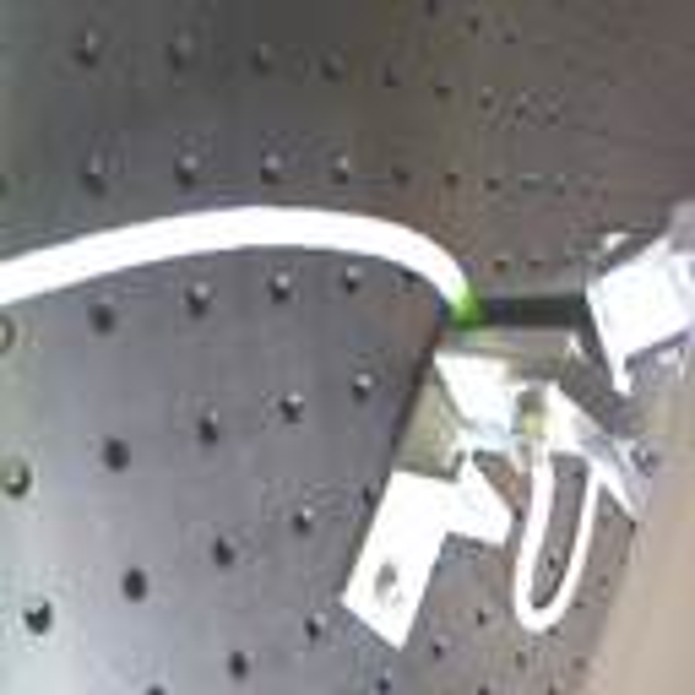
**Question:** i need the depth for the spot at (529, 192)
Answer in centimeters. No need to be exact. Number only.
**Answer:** 23

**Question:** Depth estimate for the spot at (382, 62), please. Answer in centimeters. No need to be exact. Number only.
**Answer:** 18

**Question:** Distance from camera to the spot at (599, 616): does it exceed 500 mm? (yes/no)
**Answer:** no

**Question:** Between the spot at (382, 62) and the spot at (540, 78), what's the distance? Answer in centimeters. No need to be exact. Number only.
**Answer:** 10

